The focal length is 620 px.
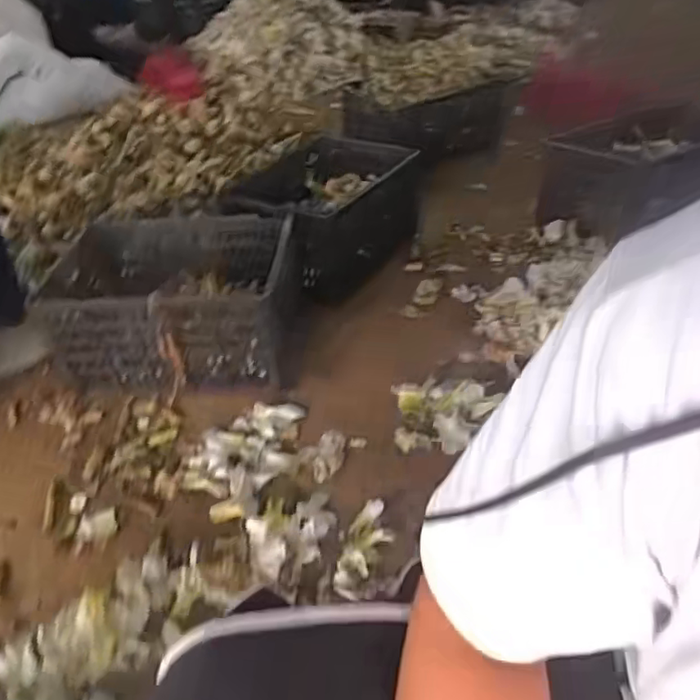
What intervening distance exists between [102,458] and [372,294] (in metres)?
0.661

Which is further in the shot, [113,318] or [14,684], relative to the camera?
[113,318]

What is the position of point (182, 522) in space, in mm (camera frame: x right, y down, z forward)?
(-265, 274, 974)

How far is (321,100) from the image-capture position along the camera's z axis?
255.9 centimetres

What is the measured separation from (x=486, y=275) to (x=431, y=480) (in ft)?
2.131

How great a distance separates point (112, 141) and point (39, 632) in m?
1.724

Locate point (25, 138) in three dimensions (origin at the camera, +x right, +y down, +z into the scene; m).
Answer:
(-1.227, -0.800, 2.330)

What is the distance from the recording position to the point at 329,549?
3.021 ft

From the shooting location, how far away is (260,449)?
1076 mm

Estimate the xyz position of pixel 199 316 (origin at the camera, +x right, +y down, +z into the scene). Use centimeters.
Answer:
(-26.1, -5.8, 107.1)

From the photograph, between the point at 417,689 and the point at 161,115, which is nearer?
the point at 417,689

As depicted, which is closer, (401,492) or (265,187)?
(401,492)

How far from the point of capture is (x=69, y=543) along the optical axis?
965 millimetres

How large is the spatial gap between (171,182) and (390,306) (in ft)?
2.317

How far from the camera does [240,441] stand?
107.9 cm

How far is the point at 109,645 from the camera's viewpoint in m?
0.800

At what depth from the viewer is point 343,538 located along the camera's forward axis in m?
0.934

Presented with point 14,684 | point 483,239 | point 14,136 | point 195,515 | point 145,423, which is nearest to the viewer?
point 14,684

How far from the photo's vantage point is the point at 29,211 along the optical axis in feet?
5.730

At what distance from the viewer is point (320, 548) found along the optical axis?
0.920 m

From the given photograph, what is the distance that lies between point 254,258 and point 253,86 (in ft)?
5.355

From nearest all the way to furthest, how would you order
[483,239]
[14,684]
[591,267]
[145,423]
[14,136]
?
[14,684] → [145,423] → [591,267] → [483,239] → [14,136]

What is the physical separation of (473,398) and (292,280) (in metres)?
0.481
